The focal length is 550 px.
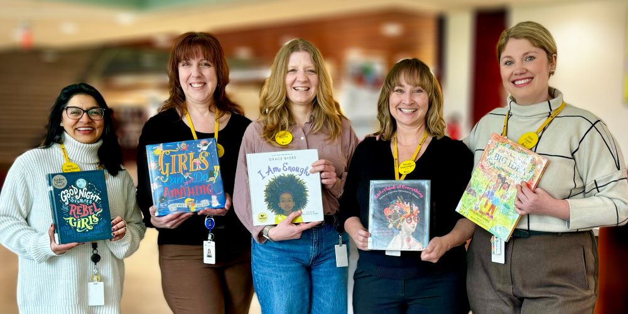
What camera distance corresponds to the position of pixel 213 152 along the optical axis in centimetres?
233

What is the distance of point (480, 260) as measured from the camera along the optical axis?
2.15 metres

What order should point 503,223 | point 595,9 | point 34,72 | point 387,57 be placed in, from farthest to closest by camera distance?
point 34,72, point 387,57, point 595,9, point 503,223

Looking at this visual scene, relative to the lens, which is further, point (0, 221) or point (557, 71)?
point (557, 71)

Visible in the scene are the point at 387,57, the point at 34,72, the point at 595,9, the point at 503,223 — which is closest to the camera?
the point at 503,223

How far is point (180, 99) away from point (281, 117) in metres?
0.51

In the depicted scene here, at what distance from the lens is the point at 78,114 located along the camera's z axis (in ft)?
7.22

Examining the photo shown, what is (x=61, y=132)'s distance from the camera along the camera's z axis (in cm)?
224

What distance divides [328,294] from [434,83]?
97 cm

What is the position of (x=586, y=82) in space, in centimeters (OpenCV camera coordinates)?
(436, -119, 885)

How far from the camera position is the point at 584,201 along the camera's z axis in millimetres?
1957

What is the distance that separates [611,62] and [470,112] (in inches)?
99.8

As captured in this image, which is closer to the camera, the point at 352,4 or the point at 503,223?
the point at 503,223

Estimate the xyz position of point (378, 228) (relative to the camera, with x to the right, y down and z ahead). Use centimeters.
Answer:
(24, 27, 210)

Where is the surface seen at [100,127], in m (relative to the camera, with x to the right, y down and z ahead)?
(-0.87, -0.12, 2.27)

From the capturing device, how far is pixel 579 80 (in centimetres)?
892

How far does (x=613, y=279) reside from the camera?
10.8ft

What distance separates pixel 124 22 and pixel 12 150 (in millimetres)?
5480

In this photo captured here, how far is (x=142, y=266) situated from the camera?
5965 mm

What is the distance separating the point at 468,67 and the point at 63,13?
781 centimetres

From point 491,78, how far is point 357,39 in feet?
15.6

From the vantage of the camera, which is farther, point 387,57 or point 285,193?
point 387,57

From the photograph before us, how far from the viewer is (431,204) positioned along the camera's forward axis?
212 centimetres
